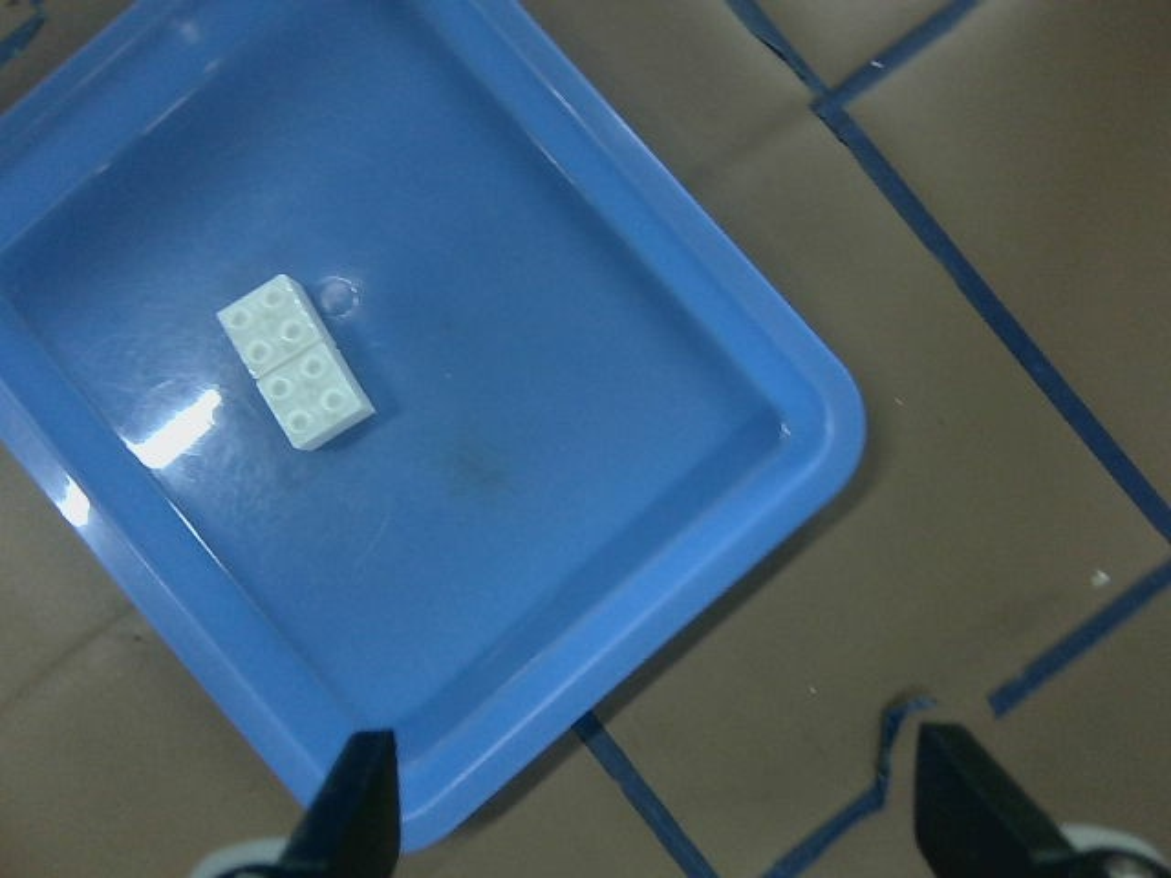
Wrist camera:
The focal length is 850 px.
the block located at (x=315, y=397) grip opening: 3.9 centimetres.
